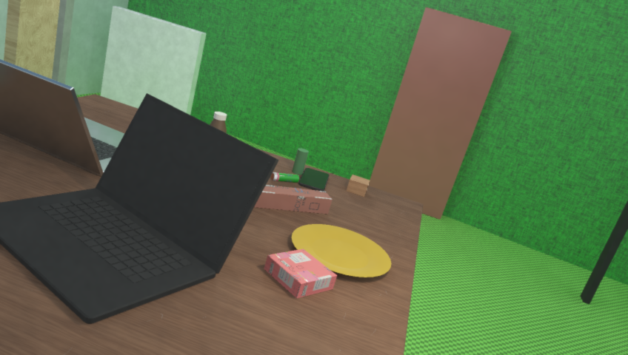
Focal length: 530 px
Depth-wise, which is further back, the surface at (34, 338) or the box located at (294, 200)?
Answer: the box located at (294, 200)
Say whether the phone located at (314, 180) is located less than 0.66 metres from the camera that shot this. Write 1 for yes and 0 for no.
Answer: 0
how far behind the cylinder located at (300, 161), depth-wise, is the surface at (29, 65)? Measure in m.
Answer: 0.85 metres
